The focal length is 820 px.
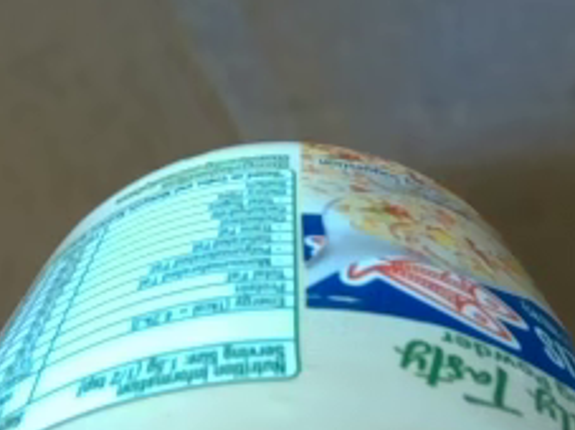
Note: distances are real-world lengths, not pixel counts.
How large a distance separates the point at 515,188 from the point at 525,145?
1.2 cm

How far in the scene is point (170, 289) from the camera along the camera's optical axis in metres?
0.08

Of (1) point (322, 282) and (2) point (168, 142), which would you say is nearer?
(1) point (322, 282)

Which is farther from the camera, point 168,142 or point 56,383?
point 168,142

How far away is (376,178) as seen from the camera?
0.09 metres

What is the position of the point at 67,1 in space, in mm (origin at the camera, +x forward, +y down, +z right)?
(163, -43, -44)

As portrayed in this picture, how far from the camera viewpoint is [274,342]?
2.67 inches

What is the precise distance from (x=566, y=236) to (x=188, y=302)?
0.12 metres

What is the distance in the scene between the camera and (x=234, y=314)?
0.07 meters

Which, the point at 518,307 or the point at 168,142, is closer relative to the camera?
the point at 518,307

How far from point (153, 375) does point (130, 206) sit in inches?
1.21

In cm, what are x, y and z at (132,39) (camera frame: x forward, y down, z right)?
(16.6, -3.6, -3.2)

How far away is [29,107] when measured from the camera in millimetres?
191

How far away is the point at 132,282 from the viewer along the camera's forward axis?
0.258 feet

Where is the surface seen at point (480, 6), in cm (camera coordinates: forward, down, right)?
(13.8, -3.6, 3.3)

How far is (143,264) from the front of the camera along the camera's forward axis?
8.1 centimetres

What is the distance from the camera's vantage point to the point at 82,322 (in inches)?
3.01

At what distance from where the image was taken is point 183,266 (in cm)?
7.9

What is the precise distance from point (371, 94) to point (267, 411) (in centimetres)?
10.7

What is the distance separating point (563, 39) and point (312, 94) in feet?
0.16

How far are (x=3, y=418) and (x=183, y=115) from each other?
0.12 metres
